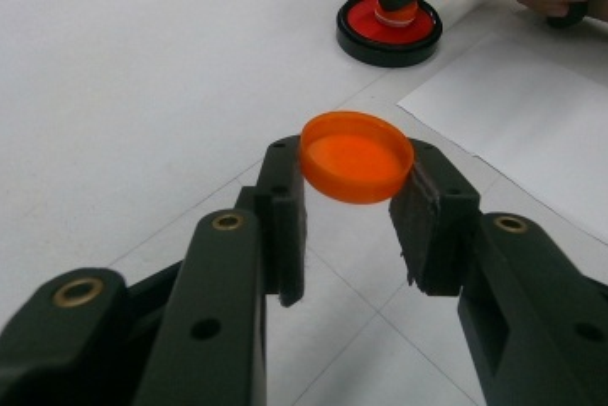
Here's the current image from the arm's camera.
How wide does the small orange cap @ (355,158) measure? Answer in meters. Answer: 0.032 meters
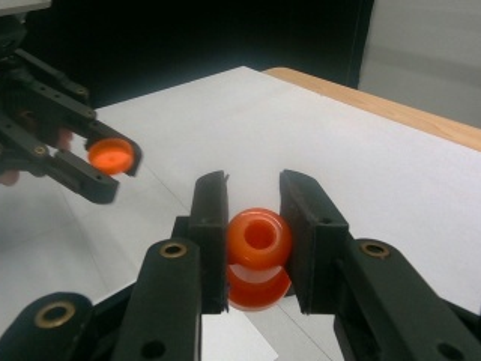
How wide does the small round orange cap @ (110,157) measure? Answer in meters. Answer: 0.028 meters
